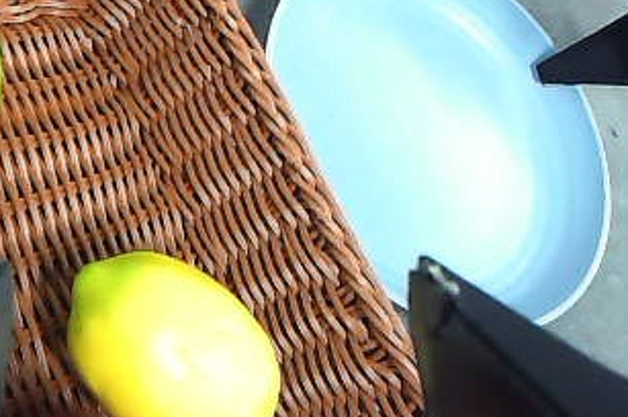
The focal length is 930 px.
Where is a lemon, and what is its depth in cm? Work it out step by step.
Pixel: (172, 350)
Endpoints: (111, 415), (232, 293)
Apparent span = √((232 - 111)² + (415 - 293)²) = 172 px
Actual span ≈ 5.4 cm
Distance = focal length · actual span / apparent span = 930 · 5.4 / 172 = 29.2 cm
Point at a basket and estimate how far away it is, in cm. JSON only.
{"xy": [158, 62], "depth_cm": 37.6}
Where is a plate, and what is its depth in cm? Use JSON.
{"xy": [426, 123], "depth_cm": 47.5}
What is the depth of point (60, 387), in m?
0.320
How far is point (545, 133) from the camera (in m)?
0.510
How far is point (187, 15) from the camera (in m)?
0.366
